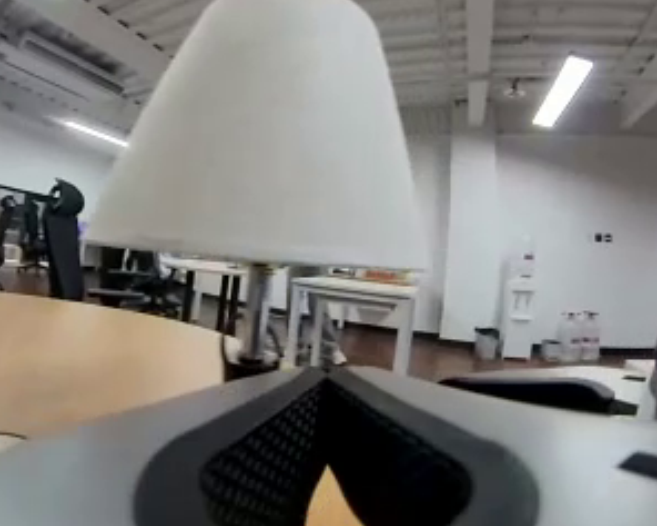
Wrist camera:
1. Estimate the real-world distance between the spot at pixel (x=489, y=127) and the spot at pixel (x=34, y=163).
6157 mm
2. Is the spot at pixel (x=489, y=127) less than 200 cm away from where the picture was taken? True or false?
false
